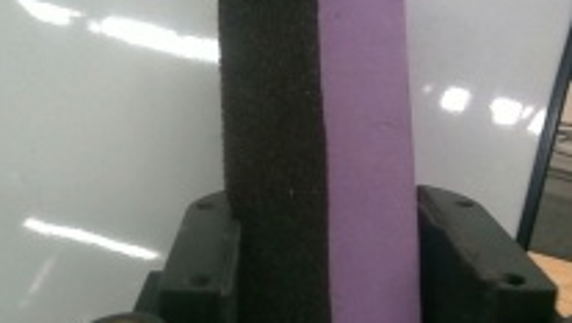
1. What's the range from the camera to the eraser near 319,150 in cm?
About 9.2 cm.
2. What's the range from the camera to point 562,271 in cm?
About 43.8 cm.
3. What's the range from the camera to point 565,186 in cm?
About 174.5 cm.
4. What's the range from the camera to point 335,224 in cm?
About 9.1 cm.
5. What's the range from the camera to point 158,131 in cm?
About 14.5 cm.
